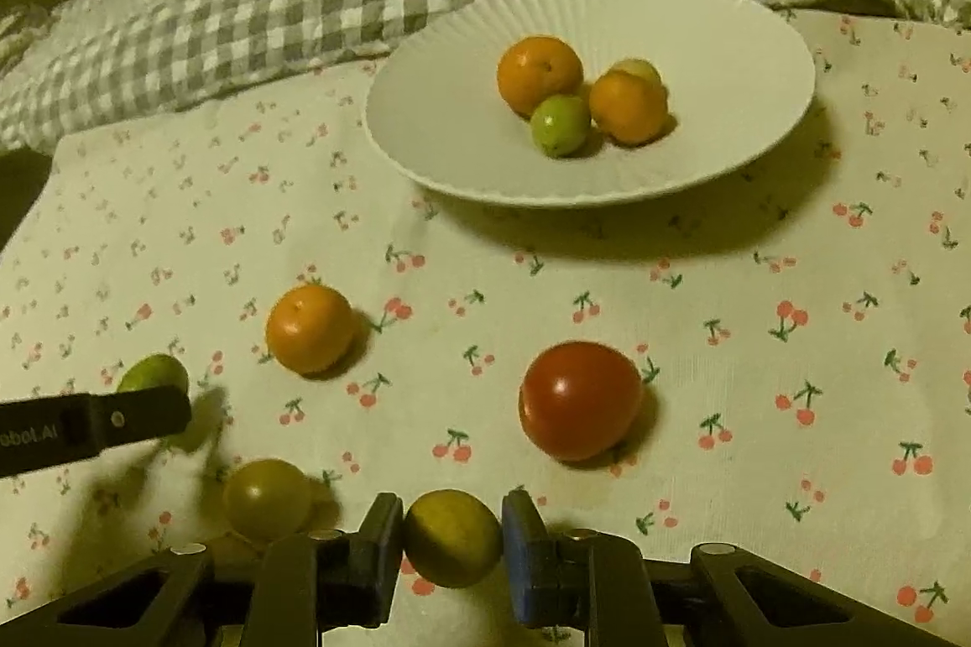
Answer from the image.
1. If the green fruit located at (x=560, y=123) gets picked up only if it is not farther from the camera than the red tomato located at (x=582, y=392), does the green fruit located at (x=560, y=123) get picked up?
No.
2. If an ultrasonic sensor beside the lens pinged both, which echo would return first: the green fruit located at (x=560, y=123) or the red tomato located at (x=582, y=392)?
The red tomato.
3. Which way should the camera pan to bring the white ribbed plate located at (x=737, y=66) to the middle of the frame: left or right?
Right.
